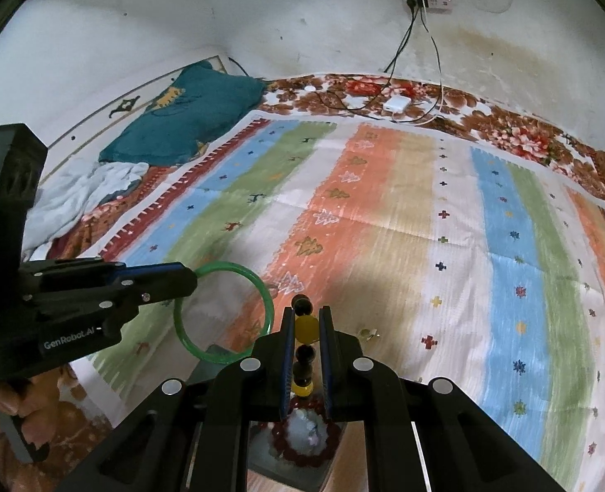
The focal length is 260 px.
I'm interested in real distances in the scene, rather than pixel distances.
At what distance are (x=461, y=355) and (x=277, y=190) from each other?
0.407m

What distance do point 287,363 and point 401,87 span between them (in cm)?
103.2

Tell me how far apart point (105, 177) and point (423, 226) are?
83.4cm

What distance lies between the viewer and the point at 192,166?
2.012ft

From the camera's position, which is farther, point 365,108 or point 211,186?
point 365,108

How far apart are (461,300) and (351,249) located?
171 millimetres

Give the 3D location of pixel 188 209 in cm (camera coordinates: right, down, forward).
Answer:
(-23.2, -7.6, 48.1)

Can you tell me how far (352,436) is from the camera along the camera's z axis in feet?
0.634

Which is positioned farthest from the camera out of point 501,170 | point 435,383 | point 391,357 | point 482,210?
point 501,170

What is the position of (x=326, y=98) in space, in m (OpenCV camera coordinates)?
(0.083, -0.544, 0.824)

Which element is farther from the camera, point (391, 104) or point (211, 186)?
point (391, 104)

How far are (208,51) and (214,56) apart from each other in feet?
0.147

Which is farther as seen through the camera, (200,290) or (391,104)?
(391,104)

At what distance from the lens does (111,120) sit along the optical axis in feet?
2.119

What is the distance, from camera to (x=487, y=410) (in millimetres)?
176

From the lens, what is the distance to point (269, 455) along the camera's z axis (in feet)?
0.604

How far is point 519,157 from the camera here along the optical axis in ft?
1.692

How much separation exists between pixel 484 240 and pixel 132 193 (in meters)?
0.782

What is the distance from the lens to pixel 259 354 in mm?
86

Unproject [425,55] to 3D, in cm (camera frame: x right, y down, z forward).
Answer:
(45.4, -72.8, 67.6)

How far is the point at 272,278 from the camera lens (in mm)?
342

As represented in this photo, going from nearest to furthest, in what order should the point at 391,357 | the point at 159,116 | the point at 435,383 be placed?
the point at 435,383
the point at 391,357
the point at 159,116

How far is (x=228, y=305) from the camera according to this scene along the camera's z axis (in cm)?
31.7
